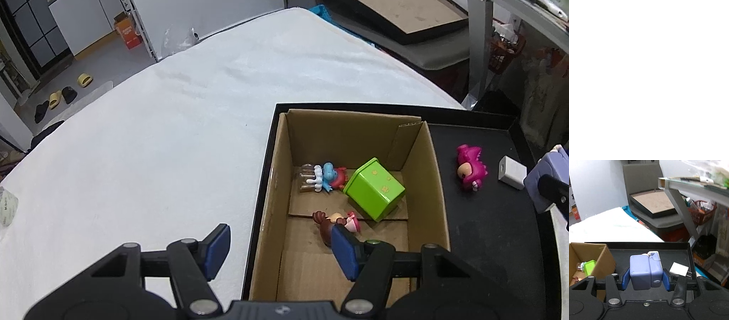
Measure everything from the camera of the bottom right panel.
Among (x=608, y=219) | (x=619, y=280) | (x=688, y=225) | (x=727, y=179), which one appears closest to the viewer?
(x=619, y=280)

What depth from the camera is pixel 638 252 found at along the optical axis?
1.147ft

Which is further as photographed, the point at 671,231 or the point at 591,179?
the point at 591,179

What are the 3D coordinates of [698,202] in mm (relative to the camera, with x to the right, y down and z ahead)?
(303, -231, 589)

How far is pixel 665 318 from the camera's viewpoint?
43 millimetres

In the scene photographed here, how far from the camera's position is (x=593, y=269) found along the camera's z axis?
19.1cm

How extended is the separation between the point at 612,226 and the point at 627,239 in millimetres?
157

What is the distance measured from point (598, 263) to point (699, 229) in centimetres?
57.4

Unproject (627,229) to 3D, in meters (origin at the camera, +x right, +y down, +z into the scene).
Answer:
(-0.095, -0.047, 0.478)

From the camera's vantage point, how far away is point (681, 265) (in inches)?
10.80

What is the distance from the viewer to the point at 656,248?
348 mm

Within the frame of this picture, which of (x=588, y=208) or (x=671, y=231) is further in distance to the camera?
(x=588, y=208)

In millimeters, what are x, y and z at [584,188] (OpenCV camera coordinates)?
(-867, -710, 1180)

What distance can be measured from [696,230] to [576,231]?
706 millimetres

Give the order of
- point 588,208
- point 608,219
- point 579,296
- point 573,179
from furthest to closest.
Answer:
point 588,208 → point 573,179 → point 608,219 → point 579,296

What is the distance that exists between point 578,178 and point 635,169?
3.028 feet

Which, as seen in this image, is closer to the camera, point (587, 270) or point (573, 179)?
point (587, 270)

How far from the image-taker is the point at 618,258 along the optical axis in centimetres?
33.7

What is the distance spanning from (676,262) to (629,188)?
681mm

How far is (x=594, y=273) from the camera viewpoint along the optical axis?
0.190 m

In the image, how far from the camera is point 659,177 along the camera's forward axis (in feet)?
2.787

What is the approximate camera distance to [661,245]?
340mm

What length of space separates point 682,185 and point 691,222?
26.7 centimetres
